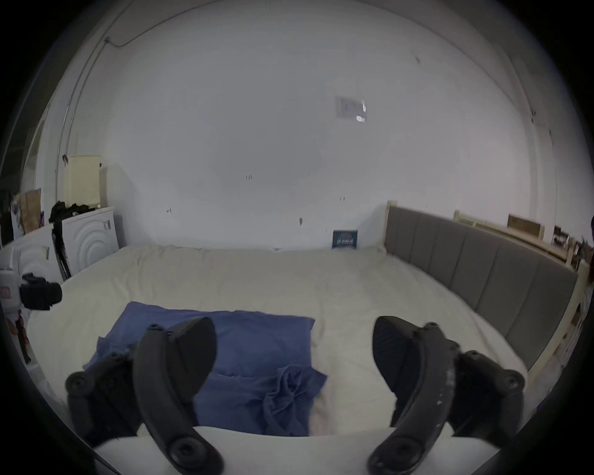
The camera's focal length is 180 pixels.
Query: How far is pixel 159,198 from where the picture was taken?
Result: The camera is 41.2 inches from pixel 159,198.
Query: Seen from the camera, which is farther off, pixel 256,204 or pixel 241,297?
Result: Pixel 256,204 is the farther one.
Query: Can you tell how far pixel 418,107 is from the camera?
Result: Close to 36.5 inches.
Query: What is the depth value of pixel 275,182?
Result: That's 42.3 inches.
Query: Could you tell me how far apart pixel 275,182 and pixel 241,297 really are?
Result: Around 29.5 inches.
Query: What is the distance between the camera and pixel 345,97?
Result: Depth: 36.5 inches.
